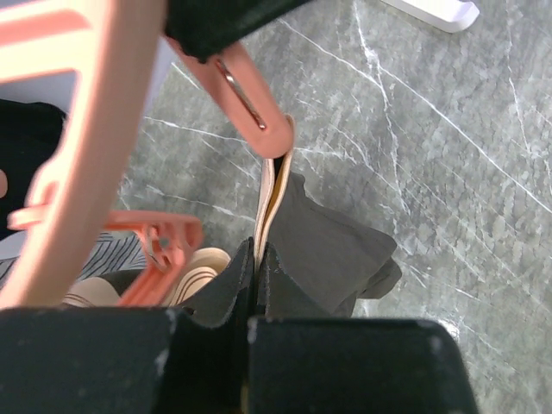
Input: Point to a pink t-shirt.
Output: I don't see a pink t-shirt.
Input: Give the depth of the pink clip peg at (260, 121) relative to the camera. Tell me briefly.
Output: About 106 mm from the camera.
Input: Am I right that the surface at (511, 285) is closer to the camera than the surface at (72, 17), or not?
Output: No
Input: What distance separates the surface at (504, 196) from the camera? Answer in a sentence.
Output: The camera is 386 mm from the surface at (504, 196).
